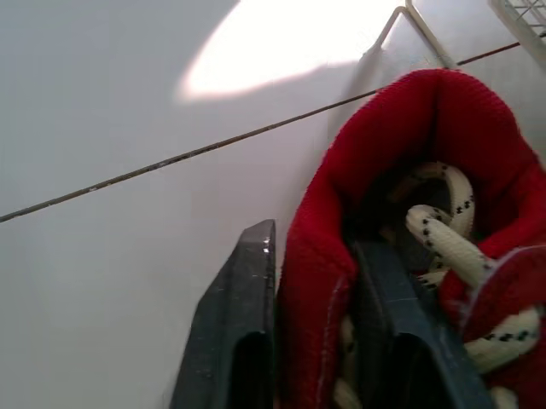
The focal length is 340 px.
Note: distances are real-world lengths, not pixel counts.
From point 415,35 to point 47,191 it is 20.3 cm.
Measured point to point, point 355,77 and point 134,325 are 15.3 cm apart.
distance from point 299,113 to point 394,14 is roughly 9.8 cm
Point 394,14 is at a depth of 19.6 cm.
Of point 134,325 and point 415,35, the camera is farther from point 415,35.
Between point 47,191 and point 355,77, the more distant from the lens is point 355,77.
